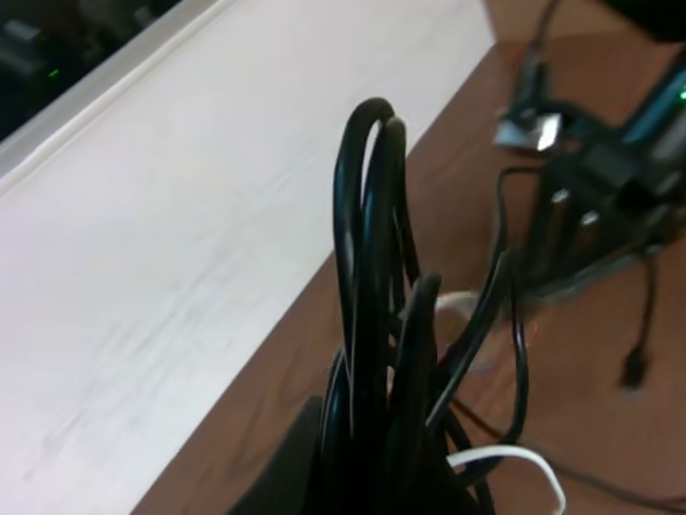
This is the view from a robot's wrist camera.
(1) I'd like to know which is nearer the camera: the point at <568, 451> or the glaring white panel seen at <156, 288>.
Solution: The point at <568, 451>
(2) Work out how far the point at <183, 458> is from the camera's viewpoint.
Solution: 23.4 inches
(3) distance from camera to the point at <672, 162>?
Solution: 9.0 inches
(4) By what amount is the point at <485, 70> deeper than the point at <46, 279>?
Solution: 16.2 inches
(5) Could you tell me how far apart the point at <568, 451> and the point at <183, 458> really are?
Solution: 17.9 inches
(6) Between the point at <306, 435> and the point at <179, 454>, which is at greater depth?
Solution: The point at <179, 454>
